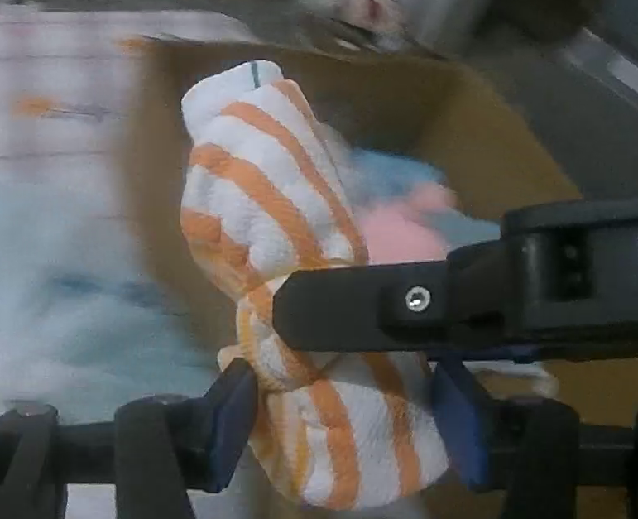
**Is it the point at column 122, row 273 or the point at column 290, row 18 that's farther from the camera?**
The point at column 290, row 18.

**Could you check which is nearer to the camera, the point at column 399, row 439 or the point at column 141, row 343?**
The point at column 399, row 439.

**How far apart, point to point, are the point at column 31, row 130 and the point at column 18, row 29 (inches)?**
About 6.5 inches.

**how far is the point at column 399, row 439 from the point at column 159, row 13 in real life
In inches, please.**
About 24.2 inches.

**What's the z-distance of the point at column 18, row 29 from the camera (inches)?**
About 20.8 inches.

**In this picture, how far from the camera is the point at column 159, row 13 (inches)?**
About 24.5 inches.

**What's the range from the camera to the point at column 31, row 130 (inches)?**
About 17.6 inches.

